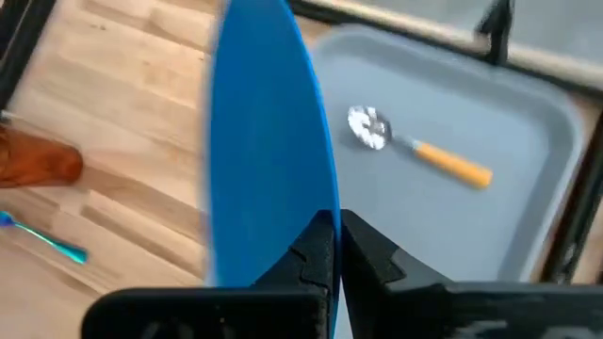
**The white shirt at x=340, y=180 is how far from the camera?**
I can't tell, because I don't see any white shirt.

